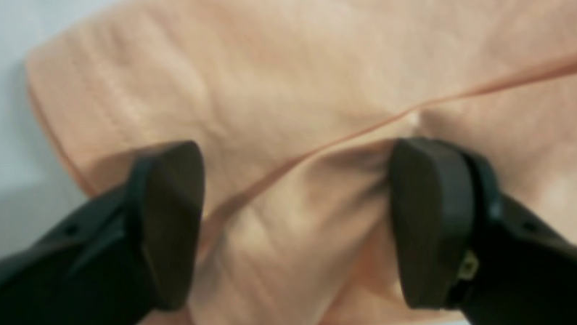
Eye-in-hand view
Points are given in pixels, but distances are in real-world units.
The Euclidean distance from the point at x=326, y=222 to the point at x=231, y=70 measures 49 millimetres.
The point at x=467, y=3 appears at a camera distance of 108 millimetres.
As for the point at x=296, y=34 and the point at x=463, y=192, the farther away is the point at x=296, y=34.
